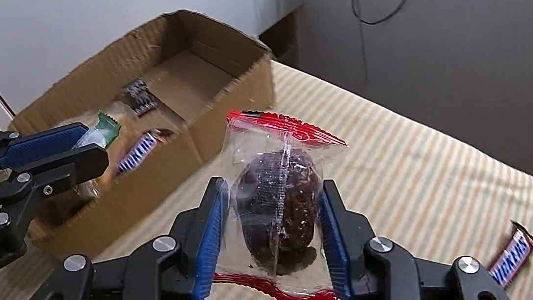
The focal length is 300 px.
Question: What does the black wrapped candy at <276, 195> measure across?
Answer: ~2.7 cm.

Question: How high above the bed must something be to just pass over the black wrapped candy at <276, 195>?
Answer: ~13.0 cm.

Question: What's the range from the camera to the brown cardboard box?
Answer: ~34.9 cm.

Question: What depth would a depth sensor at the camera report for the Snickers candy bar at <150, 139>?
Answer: ~26.0 cm.

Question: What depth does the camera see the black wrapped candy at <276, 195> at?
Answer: ~9.9 cm.

